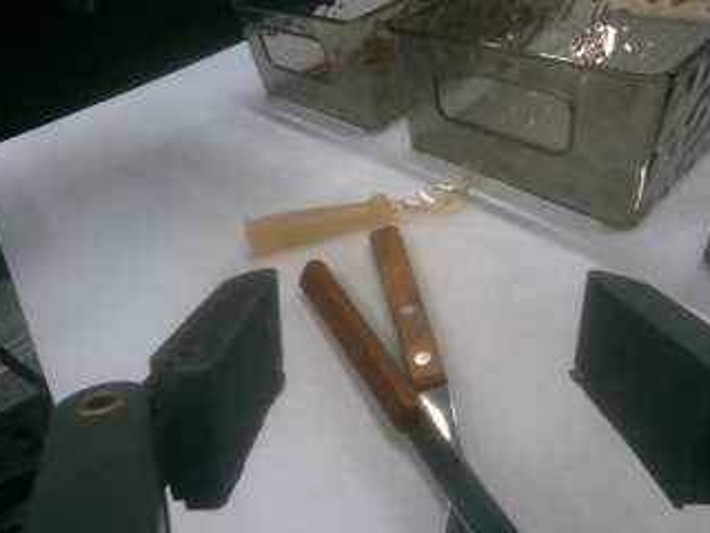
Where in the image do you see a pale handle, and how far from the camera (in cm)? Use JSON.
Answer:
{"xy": [320, 223], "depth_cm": 26.4}

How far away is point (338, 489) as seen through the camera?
0.549 feet

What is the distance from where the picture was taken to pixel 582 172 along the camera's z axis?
0.717ft

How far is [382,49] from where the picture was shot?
1.006ft

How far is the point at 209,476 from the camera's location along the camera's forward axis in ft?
0.231

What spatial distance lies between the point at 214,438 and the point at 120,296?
8.91 inches

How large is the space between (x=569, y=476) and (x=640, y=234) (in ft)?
0.412

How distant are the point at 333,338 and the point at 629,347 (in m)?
0.147

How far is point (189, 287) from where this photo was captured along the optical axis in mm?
262

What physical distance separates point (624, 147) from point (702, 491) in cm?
16.5

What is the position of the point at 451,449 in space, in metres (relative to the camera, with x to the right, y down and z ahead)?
(0.032, 0.060, 0.155)

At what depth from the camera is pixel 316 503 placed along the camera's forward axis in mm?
166

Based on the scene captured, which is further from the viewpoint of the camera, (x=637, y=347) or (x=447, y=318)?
(x=447, y=318)

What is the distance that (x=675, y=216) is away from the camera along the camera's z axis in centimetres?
22.2

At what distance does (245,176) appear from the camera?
335 mm

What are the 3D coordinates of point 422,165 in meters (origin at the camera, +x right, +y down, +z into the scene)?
(0.043, -0.063, 0.299)

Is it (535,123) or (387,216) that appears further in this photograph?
(387,216)

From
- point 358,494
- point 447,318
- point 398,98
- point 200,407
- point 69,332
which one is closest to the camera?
point 200,407
